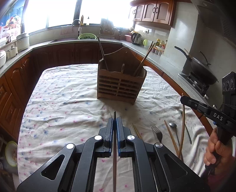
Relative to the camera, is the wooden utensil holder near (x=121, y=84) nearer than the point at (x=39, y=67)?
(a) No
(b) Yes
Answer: b
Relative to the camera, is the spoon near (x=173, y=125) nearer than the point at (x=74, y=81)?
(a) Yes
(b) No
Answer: a
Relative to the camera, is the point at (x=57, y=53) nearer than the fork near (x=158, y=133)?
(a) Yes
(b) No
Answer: b
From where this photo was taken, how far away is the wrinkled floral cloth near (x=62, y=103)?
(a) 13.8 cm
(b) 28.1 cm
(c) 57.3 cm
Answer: b
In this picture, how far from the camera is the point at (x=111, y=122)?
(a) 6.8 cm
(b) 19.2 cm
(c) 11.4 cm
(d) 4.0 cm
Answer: c
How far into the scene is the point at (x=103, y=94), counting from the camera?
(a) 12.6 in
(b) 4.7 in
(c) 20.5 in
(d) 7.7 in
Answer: a
